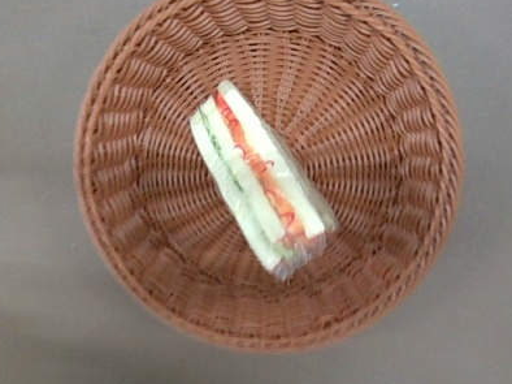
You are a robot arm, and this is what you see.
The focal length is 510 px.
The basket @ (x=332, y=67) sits 390 millimeters from the camera.
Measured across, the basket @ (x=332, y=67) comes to 287 millimeters.
